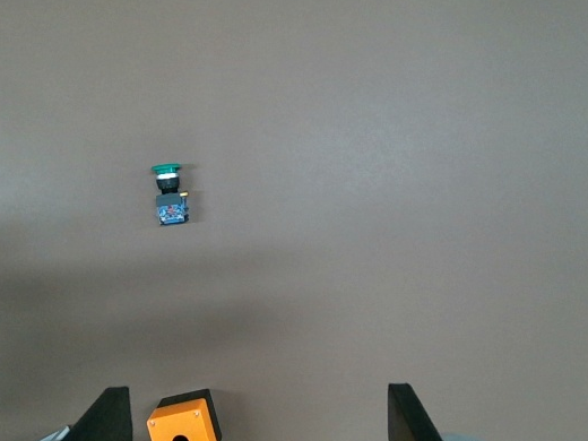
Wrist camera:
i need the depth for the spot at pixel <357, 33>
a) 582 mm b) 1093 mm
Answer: a) 582 mm
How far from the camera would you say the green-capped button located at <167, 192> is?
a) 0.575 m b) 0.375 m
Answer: a) 0.575 m
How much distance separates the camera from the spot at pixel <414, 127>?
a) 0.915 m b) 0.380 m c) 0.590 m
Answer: c) 0.590 m
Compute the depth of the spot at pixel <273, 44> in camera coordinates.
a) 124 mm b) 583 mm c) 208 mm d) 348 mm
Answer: b) 583 mm
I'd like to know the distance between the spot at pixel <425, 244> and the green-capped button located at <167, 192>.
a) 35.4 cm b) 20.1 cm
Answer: a) 35.4 cm
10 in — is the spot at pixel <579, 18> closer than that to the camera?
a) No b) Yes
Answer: a) No
